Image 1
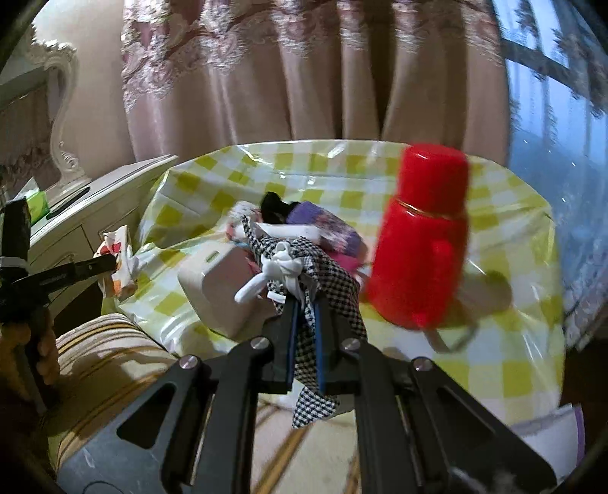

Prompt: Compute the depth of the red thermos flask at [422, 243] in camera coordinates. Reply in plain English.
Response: From the lens, the red thermos flask at [422, 243] is about 229 millimetres away.

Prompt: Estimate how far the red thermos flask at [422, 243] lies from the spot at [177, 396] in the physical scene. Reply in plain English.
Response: From the spot at [177, 396] to the red thermos flask at [422, 243] it is 245 millimetres.

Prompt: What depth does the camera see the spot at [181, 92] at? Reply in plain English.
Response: The distance between the lens and the spot at [181, 92] is 630 millimetres.

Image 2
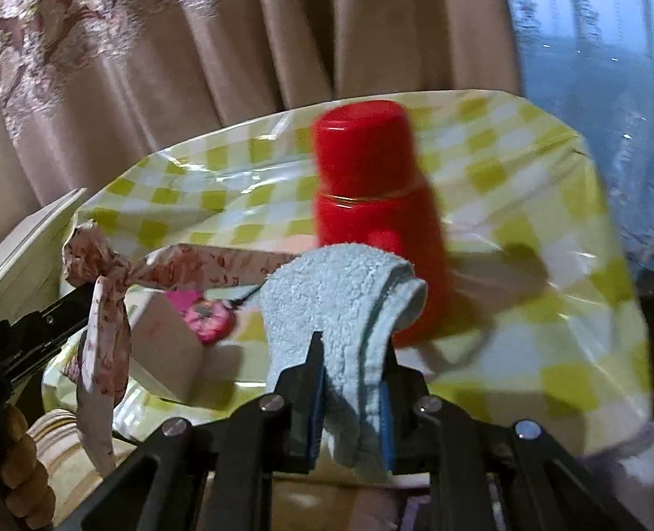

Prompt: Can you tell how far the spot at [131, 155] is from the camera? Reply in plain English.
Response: From where the picture was taken, the spot at [131, 155] is about 759 millimetres away.

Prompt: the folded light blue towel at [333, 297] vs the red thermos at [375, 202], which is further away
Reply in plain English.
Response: Checking the folded light blue towel at [333, 297] against the red thermos at [375, 202], the farther from the camera turns out to be the red thermos.

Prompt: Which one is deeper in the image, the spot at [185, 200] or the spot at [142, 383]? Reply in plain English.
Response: Of the spot at [142, 383] and the spot at [185, 200], the more distant from the viewpoint is the spot at [185, 200].

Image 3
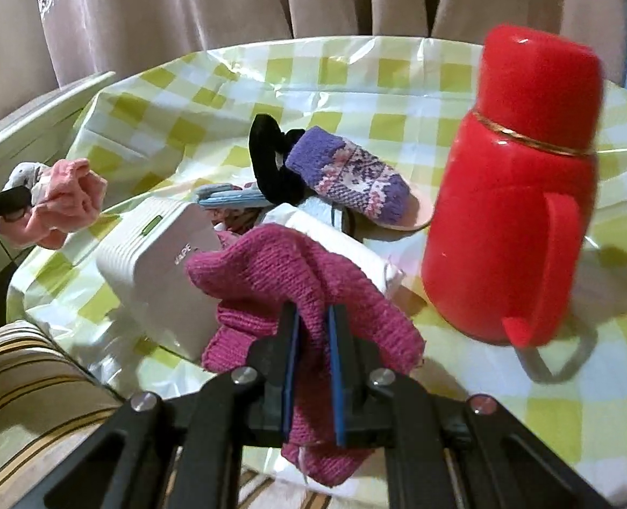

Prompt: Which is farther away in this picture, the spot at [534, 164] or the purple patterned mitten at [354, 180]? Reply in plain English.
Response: Seen from the camera, of the spot at [534, 164] and the purple patterned mitten at [354, 180] the further one is the purple patterned mitten at [354, 180].

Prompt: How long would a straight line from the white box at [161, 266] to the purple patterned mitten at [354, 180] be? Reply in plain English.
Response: As the crow flies, the white box at [161, 266] to the purple patterned mitten at [354, 180] is 208 millimetres.

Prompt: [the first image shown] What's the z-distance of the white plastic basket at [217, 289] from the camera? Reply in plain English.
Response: Along the camera's viewing axis, the white plastic basket at [217, 289] is 260 millimetres out.

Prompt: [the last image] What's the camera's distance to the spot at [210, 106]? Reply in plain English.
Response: The spot at [210, 106] lies at roughly 532 millimetres from the camera.

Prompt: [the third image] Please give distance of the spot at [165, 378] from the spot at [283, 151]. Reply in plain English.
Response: distance from the spot at [165, 378] to the spot at [283, 151] is roughly 252 millimetres

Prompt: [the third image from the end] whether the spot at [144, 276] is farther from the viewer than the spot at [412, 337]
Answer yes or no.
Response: Yes

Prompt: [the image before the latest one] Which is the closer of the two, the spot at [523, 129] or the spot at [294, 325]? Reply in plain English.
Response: Of the spot at [523, 129] and the spot at [294, 325], nearest the camera position is the spot at [294, 325].

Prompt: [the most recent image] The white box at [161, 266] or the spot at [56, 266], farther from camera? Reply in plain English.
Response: Between the spot at [56, 266] and the white box at [161, 266], the one that lies farther from the camera is the spot at [56, 266].

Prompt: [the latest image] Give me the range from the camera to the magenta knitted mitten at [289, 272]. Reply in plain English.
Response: The z-distance from the camera to the magenta knitted mitten at [289, 272] is 123 millimetres.

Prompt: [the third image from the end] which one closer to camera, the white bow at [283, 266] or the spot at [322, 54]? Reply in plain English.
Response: Depth-wise, of the white bow at [283, 266] and the spot at [322, 54], the nearer is the white bow at [283, 266].

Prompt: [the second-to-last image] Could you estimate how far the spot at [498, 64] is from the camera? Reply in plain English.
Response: The spot at [498, 64] lies at roughly 456 millimetres from the camera.

